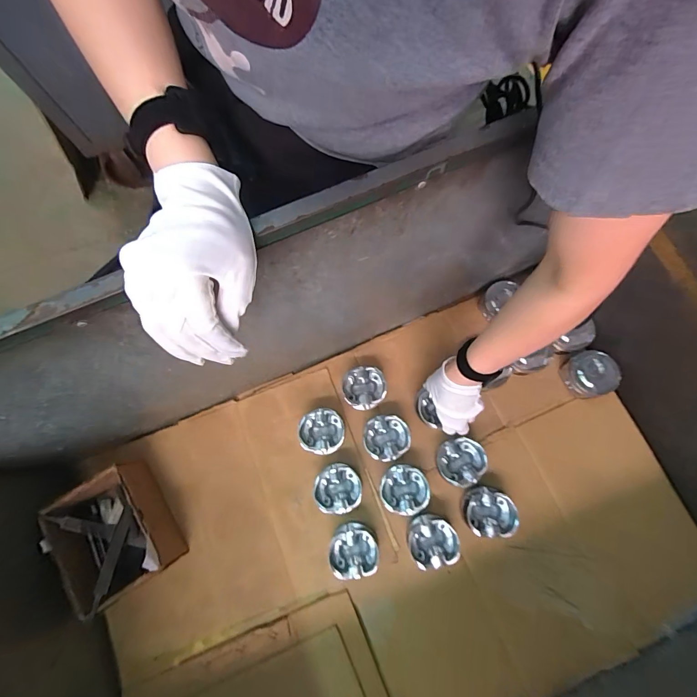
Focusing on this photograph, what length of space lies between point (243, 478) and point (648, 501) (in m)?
0.737

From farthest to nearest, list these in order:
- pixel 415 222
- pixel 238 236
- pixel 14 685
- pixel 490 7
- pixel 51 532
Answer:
pixel 51 532 → pixel 14 685 → pixel 415 222 → pixel 238 236 → pixel 490 7

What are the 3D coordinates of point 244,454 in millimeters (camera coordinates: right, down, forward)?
(-202, 207, 707)

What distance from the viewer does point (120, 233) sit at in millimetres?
1086

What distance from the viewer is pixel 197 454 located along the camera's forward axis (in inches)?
27.77

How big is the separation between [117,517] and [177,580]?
0.506ft

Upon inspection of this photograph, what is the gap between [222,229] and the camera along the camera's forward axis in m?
0.266

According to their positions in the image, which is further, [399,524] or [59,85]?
[59,85]

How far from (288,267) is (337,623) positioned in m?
0.620

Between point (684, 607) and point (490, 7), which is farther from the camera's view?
point (684, 607)

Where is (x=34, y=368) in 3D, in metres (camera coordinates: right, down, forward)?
(-0.297, 0.019, 0.343)

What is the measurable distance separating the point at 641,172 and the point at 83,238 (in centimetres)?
138.6

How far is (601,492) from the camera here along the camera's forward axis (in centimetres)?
66.7

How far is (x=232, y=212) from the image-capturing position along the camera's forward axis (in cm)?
27.8

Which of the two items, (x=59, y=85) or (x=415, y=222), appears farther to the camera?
(x=59, y=85)

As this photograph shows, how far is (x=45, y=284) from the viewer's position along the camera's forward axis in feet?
3.505

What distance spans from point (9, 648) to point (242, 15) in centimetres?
77.6

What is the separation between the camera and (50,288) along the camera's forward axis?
1.061 meters

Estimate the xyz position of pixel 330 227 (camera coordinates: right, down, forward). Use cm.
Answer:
(-1.6, -11.1, 33.3)

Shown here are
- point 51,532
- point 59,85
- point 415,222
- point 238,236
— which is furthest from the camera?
point 59,85

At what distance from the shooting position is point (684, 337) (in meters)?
0.910

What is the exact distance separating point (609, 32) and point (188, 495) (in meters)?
0.785

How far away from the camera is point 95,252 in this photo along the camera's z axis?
1.155 metres
